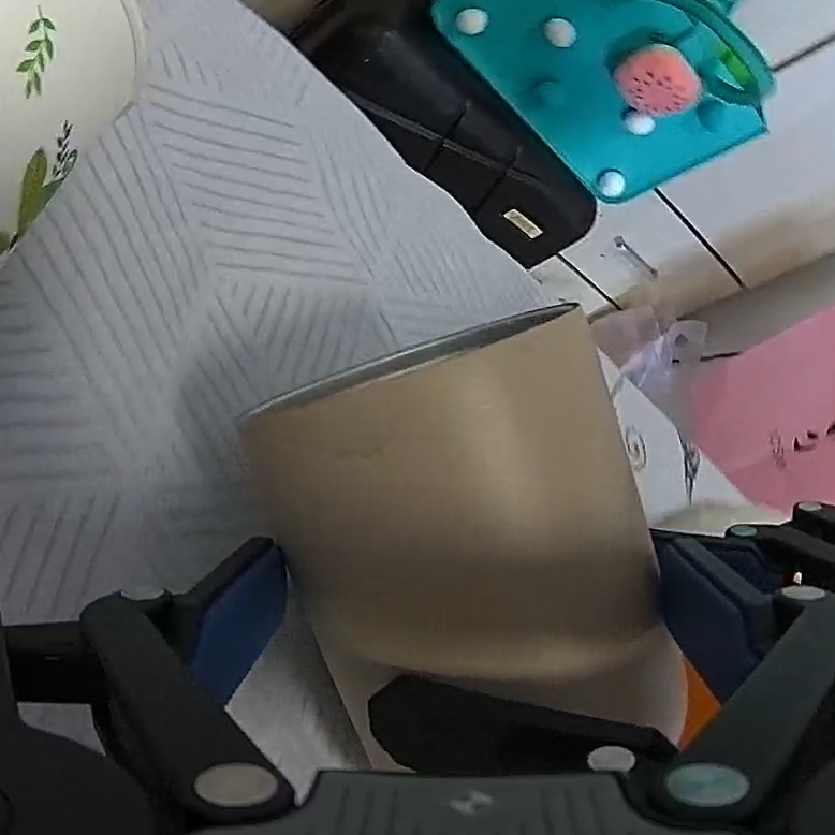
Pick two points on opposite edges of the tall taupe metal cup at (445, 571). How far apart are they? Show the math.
Actual span: about 6.3 cm
Opposite edges: (308, 613), (642, 512)
Apparent span = sqrt((642 - 308)^2 + (613 - 512)^2) = 349 px
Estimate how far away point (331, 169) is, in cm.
25.0
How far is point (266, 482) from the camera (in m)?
0.139
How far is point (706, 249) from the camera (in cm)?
115.7
